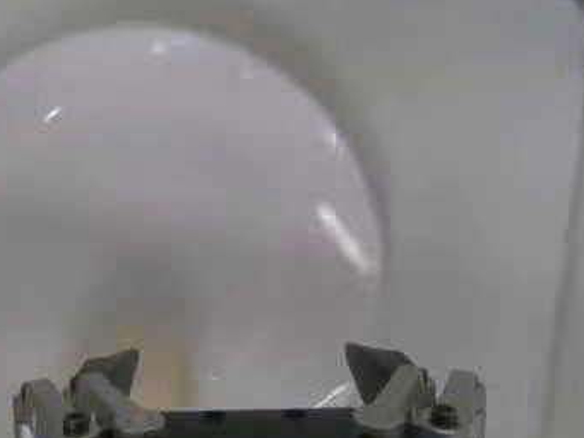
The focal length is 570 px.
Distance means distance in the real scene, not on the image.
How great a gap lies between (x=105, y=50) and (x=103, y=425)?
0.28 m

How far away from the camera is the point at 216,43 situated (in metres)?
0.38

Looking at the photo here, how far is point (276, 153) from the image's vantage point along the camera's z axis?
395 millimetres

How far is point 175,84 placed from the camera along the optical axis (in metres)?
0.38

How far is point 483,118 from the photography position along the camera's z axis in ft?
1.50

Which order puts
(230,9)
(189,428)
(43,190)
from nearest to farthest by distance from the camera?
(189,428) → (43,190) → (230,9)

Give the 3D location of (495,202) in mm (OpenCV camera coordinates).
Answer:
(155, -12, 453)

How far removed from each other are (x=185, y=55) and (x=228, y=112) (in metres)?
0.05

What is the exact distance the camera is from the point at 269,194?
0.40m

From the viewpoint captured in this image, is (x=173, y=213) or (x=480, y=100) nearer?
(x=173, y=213)

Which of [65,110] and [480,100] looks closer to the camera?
[65,110]

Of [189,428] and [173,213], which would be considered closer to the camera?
[189,428]

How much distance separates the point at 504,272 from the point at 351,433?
33.1 centimetres

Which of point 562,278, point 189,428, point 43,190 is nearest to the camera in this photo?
point 189,428

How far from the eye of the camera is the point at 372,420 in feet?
0.50

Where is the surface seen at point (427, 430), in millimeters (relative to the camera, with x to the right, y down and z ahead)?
(35, 55, 149)

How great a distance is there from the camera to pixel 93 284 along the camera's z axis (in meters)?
0.36

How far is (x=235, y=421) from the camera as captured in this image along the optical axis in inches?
6.10

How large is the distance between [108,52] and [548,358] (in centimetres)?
39.5

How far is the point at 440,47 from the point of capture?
1.484ft

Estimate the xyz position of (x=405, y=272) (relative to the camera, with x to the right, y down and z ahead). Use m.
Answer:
(0.082, 0.040, 0.428)

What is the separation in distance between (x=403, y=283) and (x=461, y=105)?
145 mm

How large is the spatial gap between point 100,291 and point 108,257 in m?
0.02
